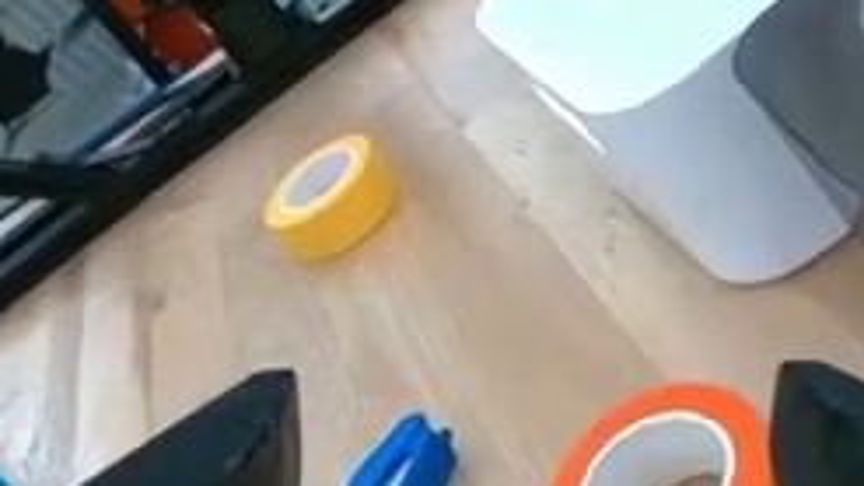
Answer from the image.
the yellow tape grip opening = 0.06 metres
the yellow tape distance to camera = 0.51 metres
